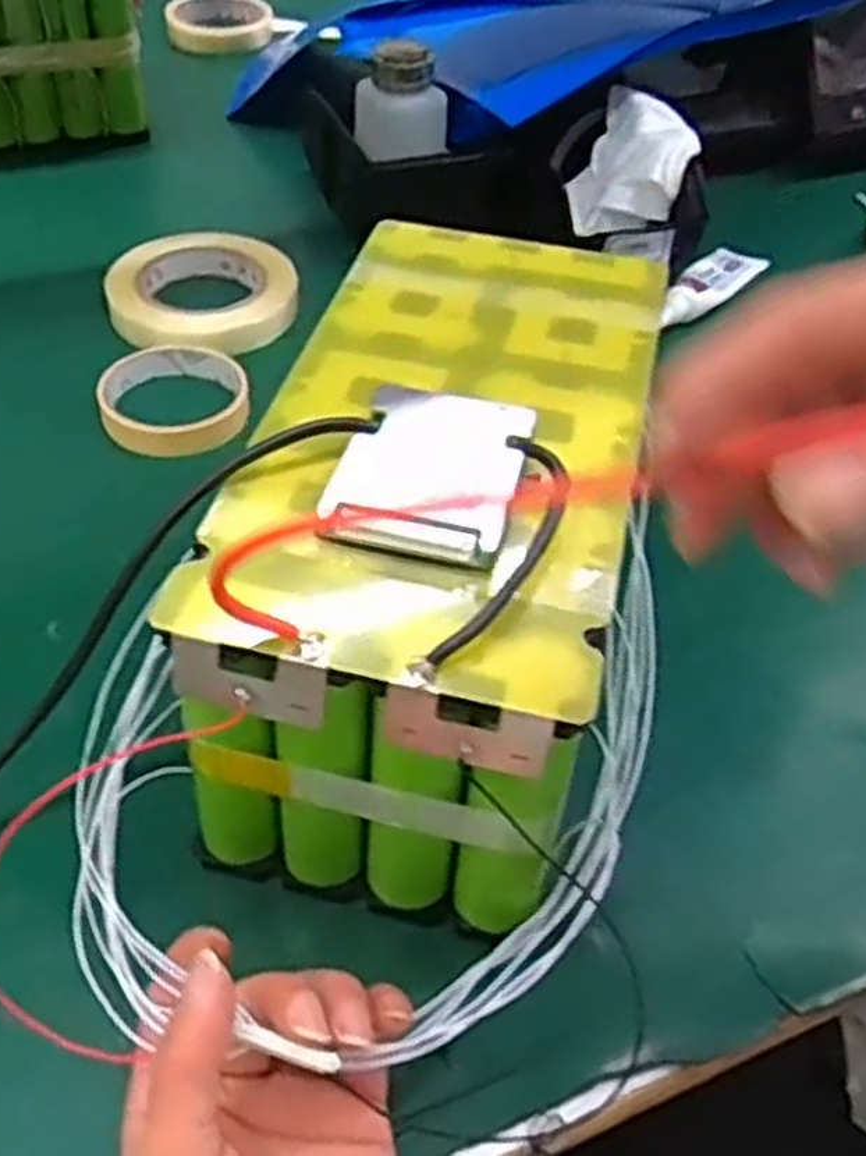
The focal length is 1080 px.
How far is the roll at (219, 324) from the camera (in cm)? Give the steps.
Edges: (103, 282), (299, 300)
True size ≈ 12.8 cm
Size in the image = √((299 - 103)² + (300 - 282)²) = 197 px
Distance from the camera = focal length · true size / size in the image = 1080 · 12.8 / 197 = 70.2 cm
